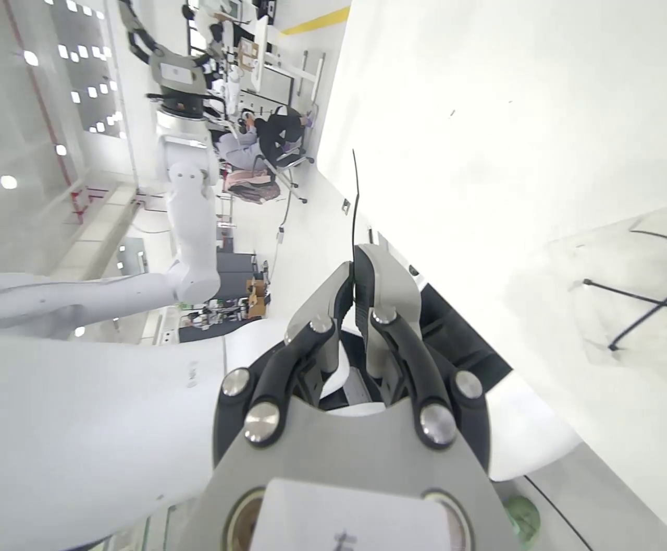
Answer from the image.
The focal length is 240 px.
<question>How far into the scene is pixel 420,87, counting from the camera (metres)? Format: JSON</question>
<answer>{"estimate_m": 0.37}</answer>
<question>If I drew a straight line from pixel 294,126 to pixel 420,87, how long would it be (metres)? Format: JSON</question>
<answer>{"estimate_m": 2.74}</answer>
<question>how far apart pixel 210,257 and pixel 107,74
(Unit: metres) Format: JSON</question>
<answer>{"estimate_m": 7.19}</answer>
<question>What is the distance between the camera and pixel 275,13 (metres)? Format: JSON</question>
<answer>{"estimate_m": 3.81}</answer>
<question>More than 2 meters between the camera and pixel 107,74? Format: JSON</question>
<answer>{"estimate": true}</answer>
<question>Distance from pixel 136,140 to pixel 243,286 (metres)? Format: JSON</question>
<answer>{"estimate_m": 4.33}</answer>
